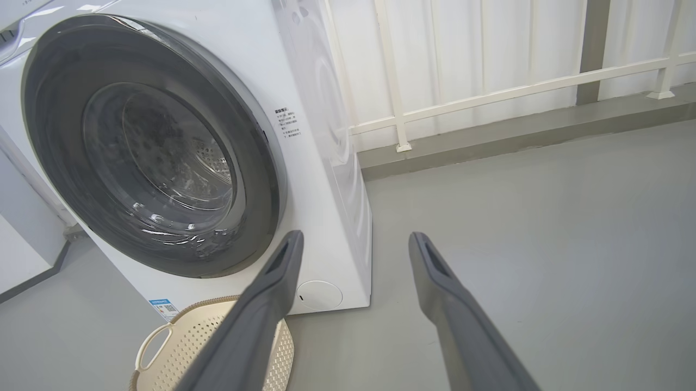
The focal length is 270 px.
Report the depth value at the point at column 568, row 252. Report lengths in inches. Reply in plain English.
Somewhere near 23.9in.
Could you estimate how far the white railing at column 490, row 97 is from the camera? Report lengths in inches. Reply in plain English.
Somewhere near 42.7in.
the depth at the point at column 338, row 370? Report lengths in inches. Reply in plain English.
Estimated at 20.3in.
Determine whether the point at column 219, row 243 is located at a distance greater than 8in from the camera.
yep
the point at column 141, row 197 or the point at column 386, row 66 nearer to camera
Reply in plain English.
The point at column 141, row 197 is nearer the lens.
depth from camera for the point at column 335, row 197
Report lengths in inches. Reply in plain English.
Roughly 18.9in.
What's the depth of the point at column 172, row 276 in this frame? Report lengths in inches. Reply in plain English.
That's 23.9in.
